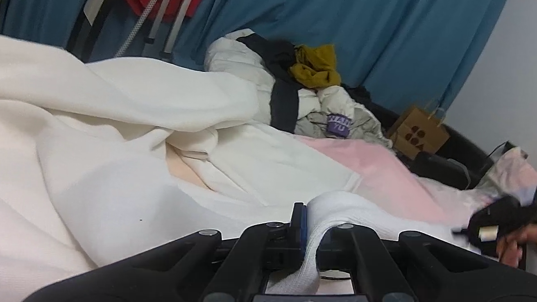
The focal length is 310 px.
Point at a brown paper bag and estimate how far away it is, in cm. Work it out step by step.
Pixel: (419, 131)
Edge pixels: (401, 114), (437, 150)
Span in the image = sqrt((437 - 401)^2 + (150 - 114)^2) = 51 px
True span: about 31.9 cm
Distance from the camera = focal length * true span / span in the image = 310 * 31.9 / 51 = 193.9 cm
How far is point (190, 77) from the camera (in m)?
0.40
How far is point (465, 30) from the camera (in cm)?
189.5
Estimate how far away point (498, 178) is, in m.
1.24
